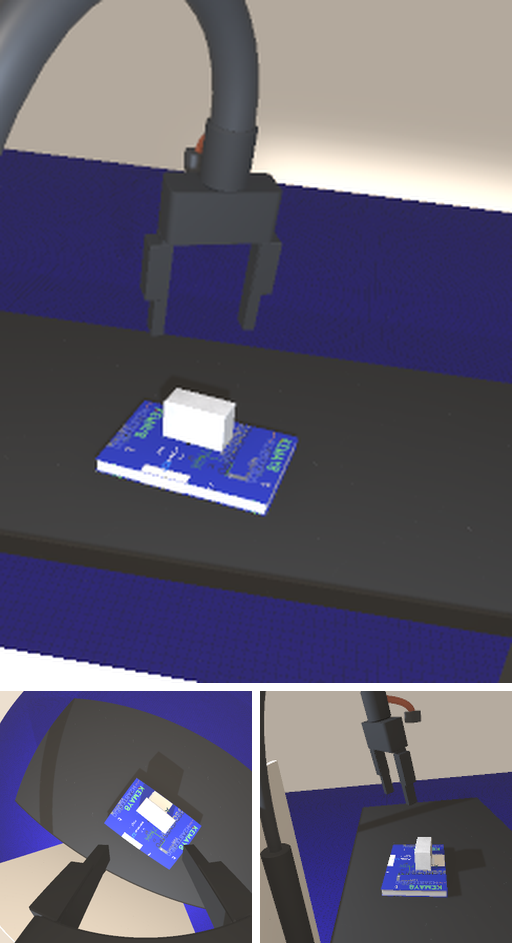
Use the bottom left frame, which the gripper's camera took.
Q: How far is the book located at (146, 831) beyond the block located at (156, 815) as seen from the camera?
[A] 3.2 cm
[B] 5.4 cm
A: B
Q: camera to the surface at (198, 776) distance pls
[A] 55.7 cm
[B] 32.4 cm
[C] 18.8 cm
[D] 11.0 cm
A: B
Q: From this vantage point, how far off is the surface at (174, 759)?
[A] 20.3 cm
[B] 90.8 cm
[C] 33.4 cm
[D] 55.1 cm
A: C
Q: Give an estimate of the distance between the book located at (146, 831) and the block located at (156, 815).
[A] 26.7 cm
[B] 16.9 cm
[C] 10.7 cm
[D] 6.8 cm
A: D
